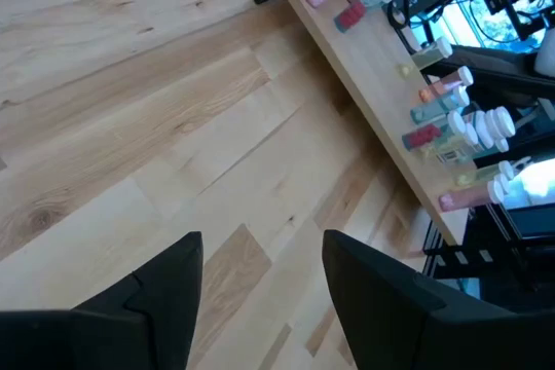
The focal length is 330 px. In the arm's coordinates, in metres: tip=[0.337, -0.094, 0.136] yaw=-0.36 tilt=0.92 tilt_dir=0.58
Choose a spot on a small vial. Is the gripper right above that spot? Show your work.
Small vial: at (481, 194)
Where the gripper would land: (115, 277)
Error right in the picture ≈ 0.381 m
Error up in the picture ≈ 0.106 m
Picture right, in the arm's axes = (cos(yaw), sin(yaw)) = (cos(-0.36), sin(-0.36)) = (0.936, -0.352)
Picture up, in the arm's axes = (-sin(yaw), cos(yaw)) = (0.352, 0.936)
Move = error right × picture right + error up × picture up = 0.381 × (0.936, -0.352) + 0.106 × (0.352, 0.936) = (0.394, -0.035) m
Goal = tip + move = (0.337, -0.094) + (0.394, -0.035) = (0.731, -0.129) m
Length of the move = √(0.394² + (-0.035)²) = 0.396 m
Lined up (within 0.02 m)? 0.396 ≥ 0.02, so no
